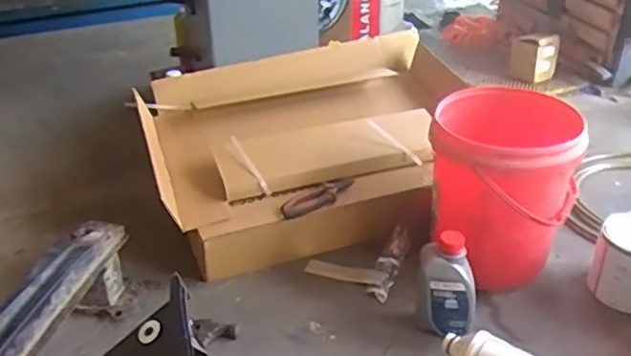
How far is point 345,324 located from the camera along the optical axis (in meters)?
1.16

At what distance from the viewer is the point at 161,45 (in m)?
1.73

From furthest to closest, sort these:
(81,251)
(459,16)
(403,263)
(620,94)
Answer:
(459,16) → (620,94) → (403,263) → (81,251)

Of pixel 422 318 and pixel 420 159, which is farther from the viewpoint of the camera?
pixel 420 159

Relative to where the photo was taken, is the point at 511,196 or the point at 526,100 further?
the point at 526,100

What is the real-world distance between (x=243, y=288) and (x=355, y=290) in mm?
217

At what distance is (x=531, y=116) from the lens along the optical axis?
1.20 meters

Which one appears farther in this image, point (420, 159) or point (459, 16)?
point (459, 16)

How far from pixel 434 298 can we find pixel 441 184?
21.3cm

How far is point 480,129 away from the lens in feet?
4.06

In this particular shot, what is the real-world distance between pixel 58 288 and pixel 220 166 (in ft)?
1.25

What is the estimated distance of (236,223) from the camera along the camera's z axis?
1.19m

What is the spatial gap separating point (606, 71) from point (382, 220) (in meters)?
1.13

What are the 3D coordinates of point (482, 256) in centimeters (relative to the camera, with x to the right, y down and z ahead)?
(30.4, 14.4, 114.3)

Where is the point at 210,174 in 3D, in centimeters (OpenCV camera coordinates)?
(-20.4, -0.7, 122.2)

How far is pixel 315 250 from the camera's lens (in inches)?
50.54

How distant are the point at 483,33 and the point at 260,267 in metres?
1.47

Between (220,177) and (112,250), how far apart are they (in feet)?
0.79

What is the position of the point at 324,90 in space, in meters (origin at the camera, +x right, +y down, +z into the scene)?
(0.022, -0.215, 1.544)

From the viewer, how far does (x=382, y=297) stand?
3.970ft

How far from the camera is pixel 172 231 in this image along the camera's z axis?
1.18 m

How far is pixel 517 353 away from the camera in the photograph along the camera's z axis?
99.5 cm

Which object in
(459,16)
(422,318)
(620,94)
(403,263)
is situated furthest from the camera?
(459,16)
